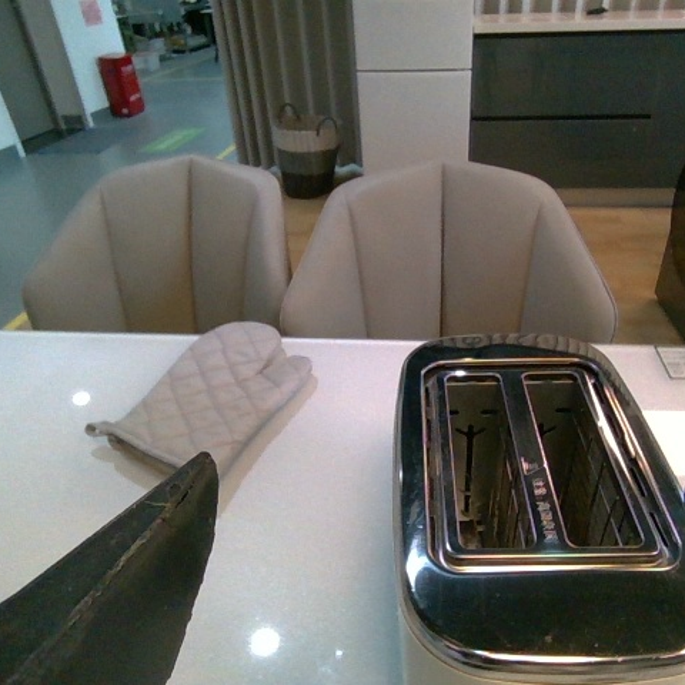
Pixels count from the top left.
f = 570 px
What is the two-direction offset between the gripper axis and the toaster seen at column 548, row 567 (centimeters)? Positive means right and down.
+6.0, +15.2
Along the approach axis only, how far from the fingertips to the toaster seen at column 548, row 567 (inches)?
4.1
